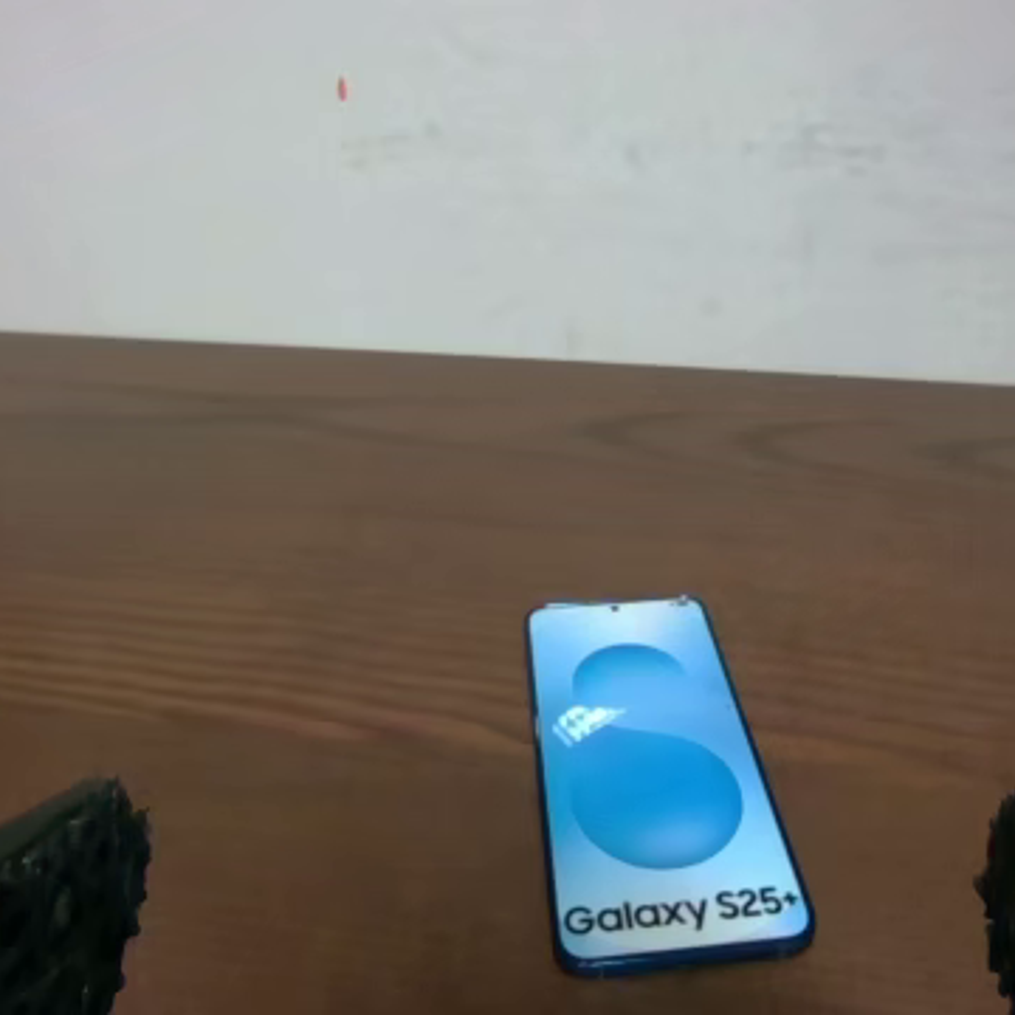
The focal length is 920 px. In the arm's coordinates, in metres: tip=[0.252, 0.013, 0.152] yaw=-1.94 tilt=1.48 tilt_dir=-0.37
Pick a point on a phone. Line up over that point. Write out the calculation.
Phone: at (661, 782)
Going straight down, the gripper lands: below the picture
Offset right in the picture ≈ 0.034 m
Offset up in the picture ≈ 0.148 m
Picture right, in the arm's axes = (cos(yaw), sin(yaw)) = (cos(-1.94), sin(-1.94)) = (-0.361, -0.933)
Picture up, in the arm's axes = (-sin(yaw), cos(yaw)) = (0.933, -0.361)
Move = offset right * picture right + offset up * picture up = 0.034 * (-0.361, -0.933) + 0.148 * (0.933, -0.361) = (0.126, -0.085) m
Goal = tip + move = (0.252, 0.013) + (0.126, -0.085) = (0.378, -0.072) m
Distance to move = sqrt(0.126^2 + (-0.085)^2) = 0.152 m
Lined up before the move (within 0.02 m)? 0.152 >= 0.02, so no
